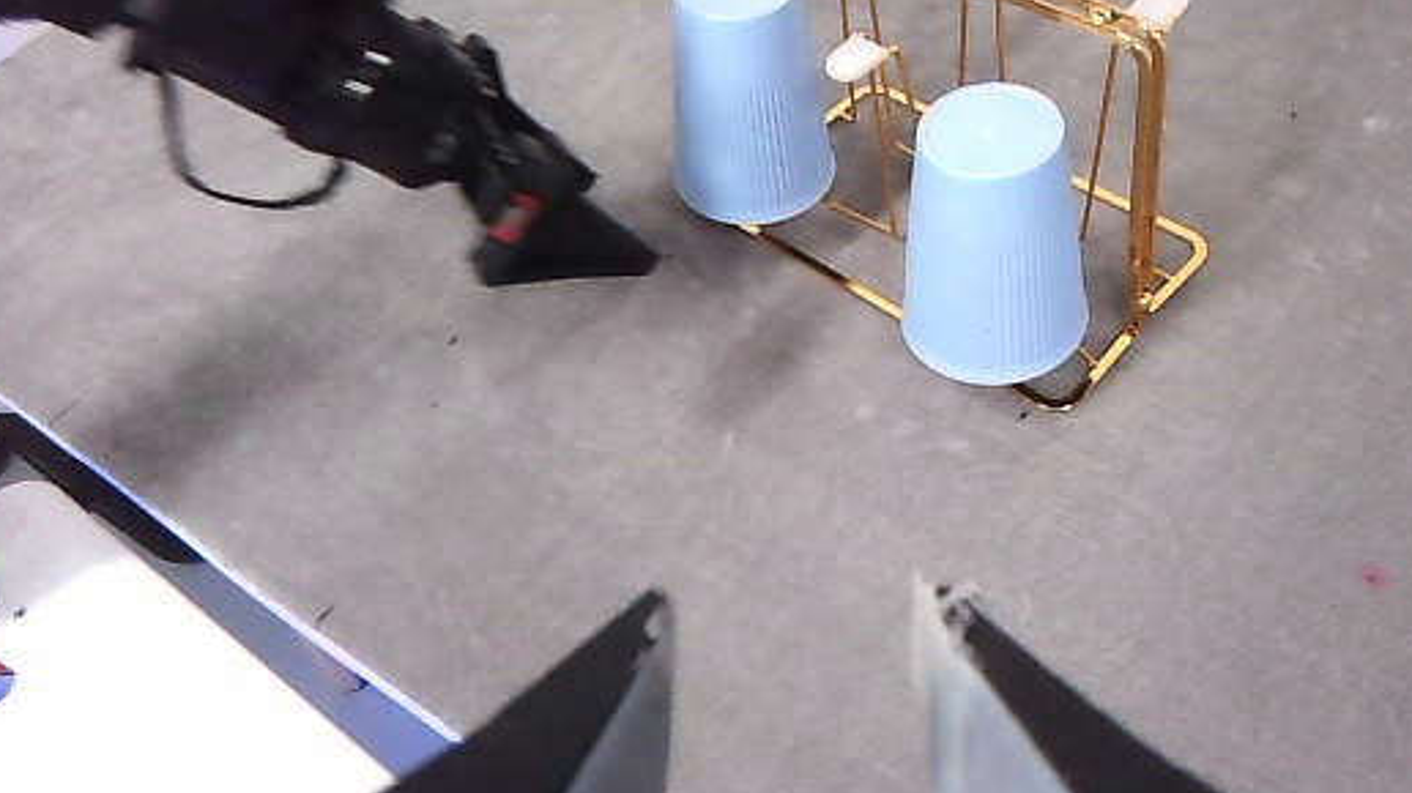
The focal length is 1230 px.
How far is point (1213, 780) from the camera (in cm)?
45.8
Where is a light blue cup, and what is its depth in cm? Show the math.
Pixel: (753, 140)
Edge pixels: (678, 88), (820, 86)
Size in the image = √((820 − 678)² + (88 − 86)²) = 142 px
Real size ≈ 6.2 cm
Depth = focal length × real size ÷ size in the image = 1230 × 6.2 ÷ 142 = 53.7 cm
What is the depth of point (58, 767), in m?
0.525
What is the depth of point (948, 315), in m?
0.499
